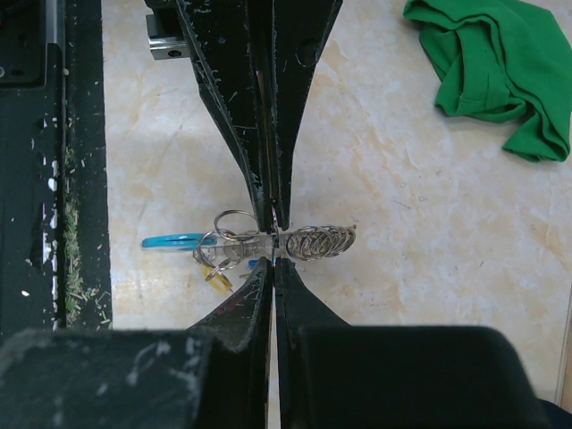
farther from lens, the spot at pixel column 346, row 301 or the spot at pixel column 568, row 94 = spot at pixel column 568, row 94
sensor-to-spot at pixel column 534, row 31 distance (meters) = 0.387
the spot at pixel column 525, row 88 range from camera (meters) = 0.379
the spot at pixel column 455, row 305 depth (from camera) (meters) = 0.347
